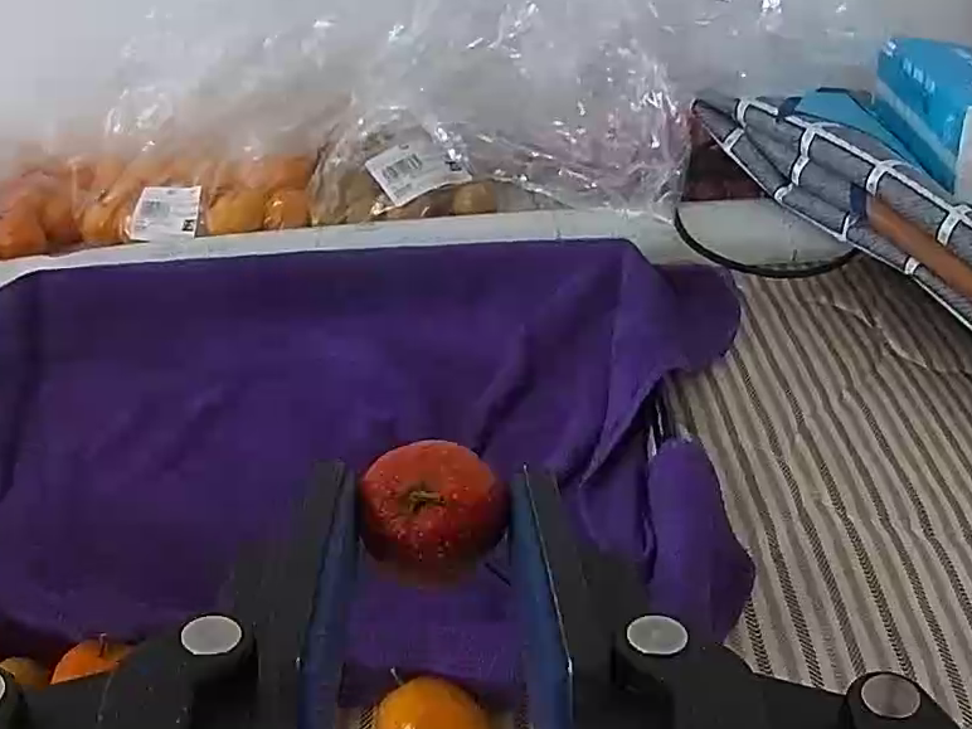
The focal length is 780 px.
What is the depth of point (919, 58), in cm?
38.7
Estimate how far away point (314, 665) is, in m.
0.075
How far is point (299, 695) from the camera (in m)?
0.070
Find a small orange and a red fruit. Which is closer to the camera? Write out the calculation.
Small orange: pixel (428, 725), depth ≈ 18.8 cm
Red fruit: pixel (435, 504), depth ≈ 11.3 cm
Comparison: 11.3 < 18.8
Answer: red fruit
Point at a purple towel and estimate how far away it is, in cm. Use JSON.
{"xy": [155, 413], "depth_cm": 34.0}
